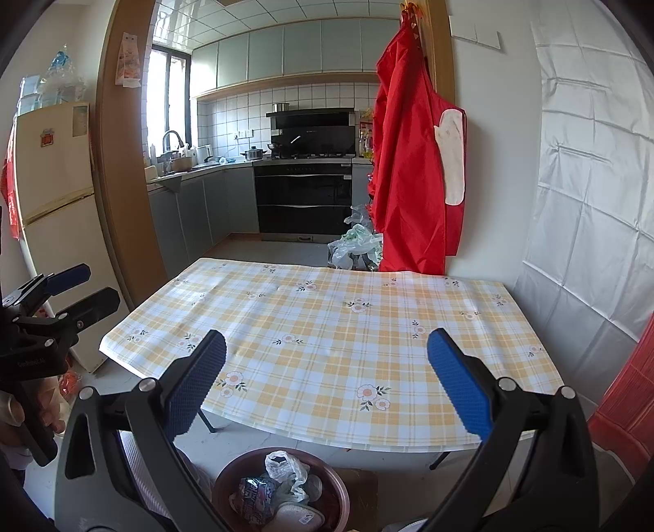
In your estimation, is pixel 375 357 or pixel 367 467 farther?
pixel 367 467

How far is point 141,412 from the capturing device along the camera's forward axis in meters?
0.050

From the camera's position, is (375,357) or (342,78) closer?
(375,357)

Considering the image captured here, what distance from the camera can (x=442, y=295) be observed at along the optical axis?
706 millimetres

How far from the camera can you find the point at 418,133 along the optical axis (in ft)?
2.053

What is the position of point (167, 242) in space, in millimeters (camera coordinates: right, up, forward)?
(-1126, 140, 1512)

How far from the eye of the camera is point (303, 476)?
336mm

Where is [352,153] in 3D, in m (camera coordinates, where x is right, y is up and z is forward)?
(0.253, 1.082, 2.344)

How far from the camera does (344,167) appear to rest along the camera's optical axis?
2.014 m

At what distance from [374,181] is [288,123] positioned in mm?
1916

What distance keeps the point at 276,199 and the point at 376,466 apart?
84.23 inches

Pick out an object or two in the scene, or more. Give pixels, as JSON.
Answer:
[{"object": "round brown plastic bin", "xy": [223, 483]}]

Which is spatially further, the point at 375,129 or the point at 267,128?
the point at 267,128

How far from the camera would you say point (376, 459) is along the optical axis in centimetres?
65.4

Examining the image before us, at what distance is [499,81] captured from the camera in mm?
483

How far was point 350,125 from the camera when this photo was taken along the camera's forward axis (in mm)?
2237

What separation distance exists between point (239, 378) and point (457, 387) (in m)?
0.474

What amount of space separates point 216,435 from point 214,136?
9.846ft
